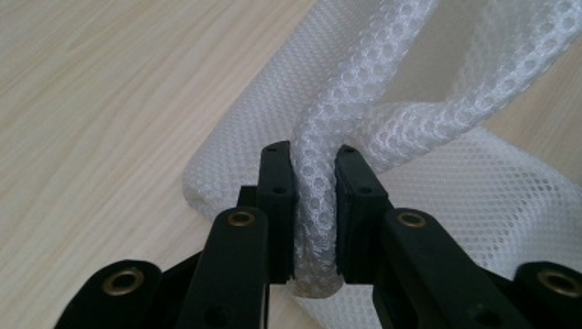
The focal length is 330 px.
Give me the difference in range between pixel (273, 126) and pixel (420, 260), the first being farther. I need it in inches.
5.2 inches.

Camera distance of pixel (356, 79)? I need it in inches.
Roughly 3.9 inches from the viewpoint.

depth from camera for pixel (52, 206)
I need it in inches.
About 7.5 inches from the camera.

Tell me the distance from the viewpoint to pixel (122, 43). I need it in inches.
Pixel (122, 43) sits about 9.2 inches away.

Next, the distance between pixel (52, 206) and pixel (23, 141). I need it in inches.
Around 2.1 inches, point to point.

